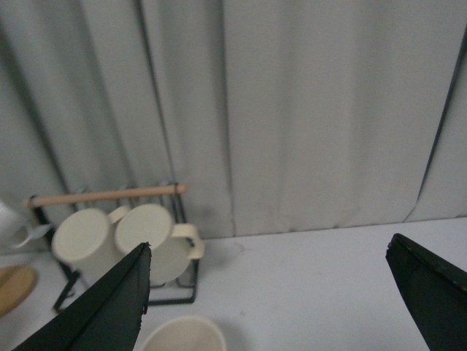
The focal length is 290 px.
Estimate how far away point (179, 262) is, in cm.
40.4
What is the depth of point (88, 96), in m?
0.410
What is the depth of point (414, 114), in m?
0.422
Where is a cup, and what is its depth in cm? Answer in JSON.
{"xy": [148, 223], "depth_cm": 37.2}
